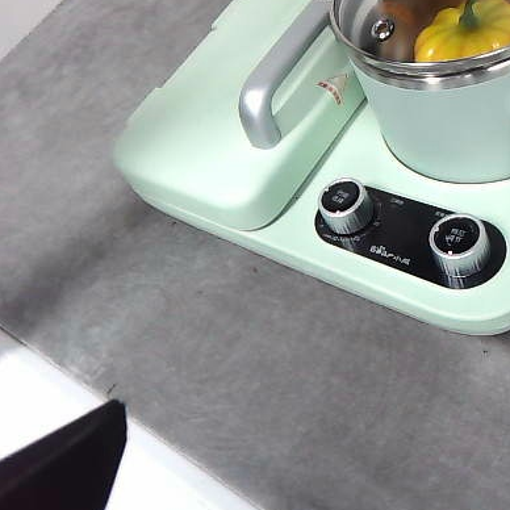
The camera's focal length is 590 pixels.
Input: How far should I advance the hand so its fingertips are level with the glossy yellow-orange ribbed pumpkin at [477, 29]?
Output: 30.4 cm
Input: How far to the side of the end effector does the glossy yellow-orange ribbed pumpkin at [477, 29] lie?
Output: 8.4 cm to the right
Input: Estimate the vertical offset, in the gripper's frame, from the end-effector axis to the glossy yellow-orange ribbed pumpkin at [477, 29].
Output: 8.1 cm up
